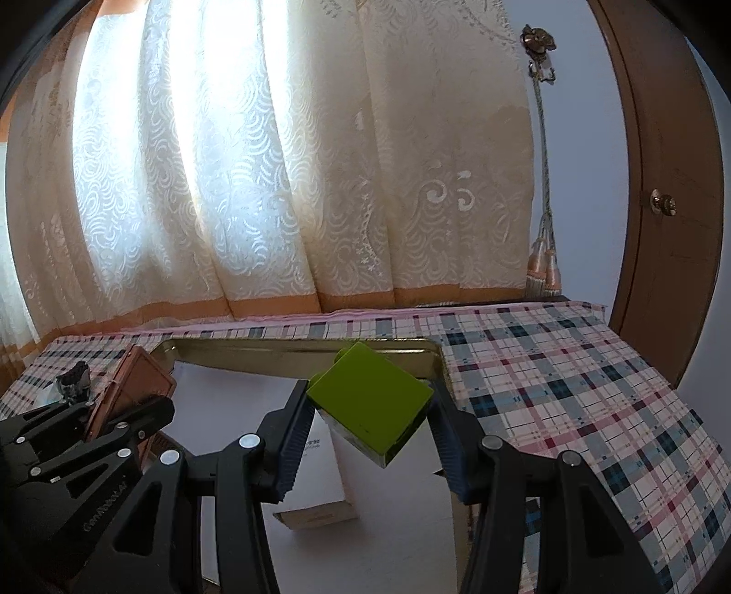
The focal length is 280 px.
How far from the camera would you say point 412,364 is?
0.233 metres

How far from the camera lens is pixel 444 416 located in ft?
0.296

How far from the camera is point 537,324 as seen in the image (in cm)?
32.2

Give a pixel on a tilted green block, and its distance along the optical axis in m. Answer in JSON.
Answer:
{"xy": [370, 402], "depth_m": 0.099}

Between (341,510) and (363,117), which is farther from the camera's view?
(363,117)

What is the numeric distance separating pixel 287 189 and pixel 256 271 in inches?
4.66

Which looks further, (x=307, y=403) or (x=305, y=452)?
(x=305, y=452)

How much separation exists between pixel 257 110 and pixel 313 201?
14.2 cm

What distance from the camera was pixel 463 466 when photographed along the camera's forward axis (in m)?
0.069

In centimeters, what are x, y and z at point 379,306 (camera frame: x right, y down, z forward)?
(1.5, -1.1, 39.4)

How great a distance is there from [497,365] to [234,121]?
0.410 metres

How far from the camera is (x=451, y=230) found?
1.113 feet

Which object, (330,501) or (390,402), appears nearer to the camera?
(390,402)

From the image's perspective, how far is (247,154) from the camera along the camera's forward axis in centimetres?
27.5

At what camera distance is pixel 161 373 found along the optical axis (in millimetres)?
141

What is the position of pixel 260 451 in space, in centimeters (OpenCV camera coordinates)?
(-3.2, 4.0, 7.2)

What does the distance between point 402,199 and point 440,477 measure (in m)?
0.295

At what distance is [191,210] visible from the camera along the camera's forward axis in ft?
1.028
